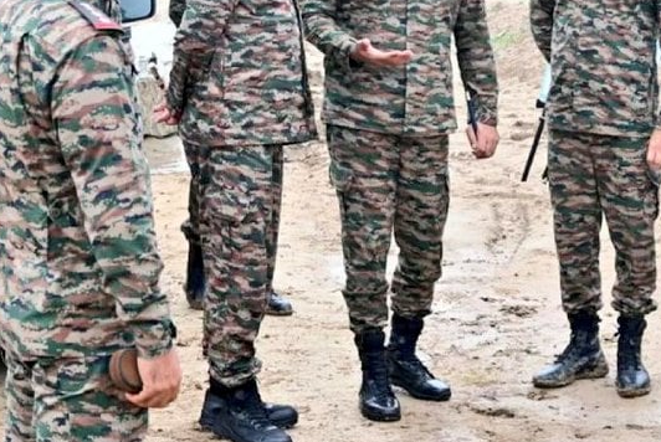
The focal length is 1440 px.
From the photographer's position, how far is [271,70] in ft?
15.1

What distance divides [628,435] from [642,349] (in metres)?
1.11

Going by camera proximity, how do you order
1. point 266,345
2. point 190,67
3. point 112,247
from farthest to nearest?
1. point 266,345
2. point 190,67
3. point 112,247

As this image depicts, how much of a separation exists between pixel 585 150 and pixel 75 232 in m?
2.83

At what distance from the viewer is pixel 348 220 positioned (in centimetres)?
500

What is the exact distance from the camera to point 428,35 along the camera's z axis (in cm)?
496

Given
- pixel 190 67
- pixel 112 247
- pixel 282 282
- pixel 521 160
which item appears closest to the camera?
pixel 112 247

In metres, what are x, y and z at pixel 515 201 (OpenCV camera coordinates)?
(1.18, -0.12, 9.19)

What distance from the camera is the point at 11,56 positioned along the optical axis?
270cm

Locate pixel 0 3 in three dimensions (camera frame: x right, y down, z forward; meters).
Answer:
(-0.64, -0.42, 2.79)

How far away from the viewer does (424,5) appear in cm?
493

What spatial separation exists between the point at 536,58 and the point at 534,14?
1144 centimetres

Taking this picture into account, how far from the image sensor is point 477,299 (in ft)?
22.5

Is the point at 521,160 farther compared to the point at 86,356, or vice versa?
the point at 521,160

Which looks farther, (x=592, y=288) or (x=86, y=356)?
(x=592, y=288)

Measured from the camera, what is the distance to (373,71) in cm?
491

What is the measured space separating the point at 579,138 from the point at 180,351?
187cm

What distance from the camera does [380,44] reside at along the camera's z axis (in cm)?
495

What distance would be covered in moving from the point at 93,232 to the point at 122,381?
305 millimetres

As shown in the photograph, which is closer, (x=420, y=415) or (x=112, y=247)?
(x=112, y=247)

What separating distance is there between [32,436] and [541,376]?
2.77 meters

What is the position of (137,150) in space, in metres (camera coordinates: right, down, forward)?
(-0.36, -0.13, 2.70)

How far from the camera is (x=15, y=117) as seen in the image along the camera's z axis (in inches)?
107
